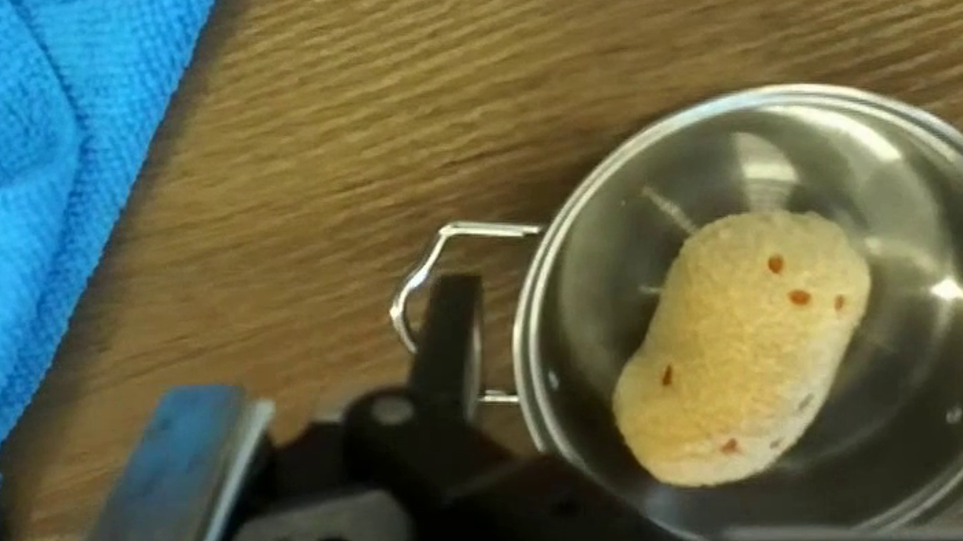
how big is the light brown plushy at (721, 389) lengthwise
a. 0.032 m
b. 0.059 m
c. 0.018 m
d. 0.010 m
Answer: b
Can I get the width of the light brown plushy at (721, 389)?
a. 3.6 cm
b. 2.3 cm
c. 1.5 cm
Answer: a
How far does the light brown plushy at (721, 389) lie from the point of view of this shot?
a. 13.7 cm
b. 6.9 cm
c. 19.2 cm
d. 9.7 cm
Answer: c
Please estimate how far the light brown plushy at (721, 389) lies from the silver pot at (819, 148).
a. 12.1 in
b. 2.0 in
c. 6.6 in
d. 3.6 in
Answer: b
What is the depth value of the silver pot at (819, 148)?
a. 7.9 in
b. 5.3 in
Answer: a
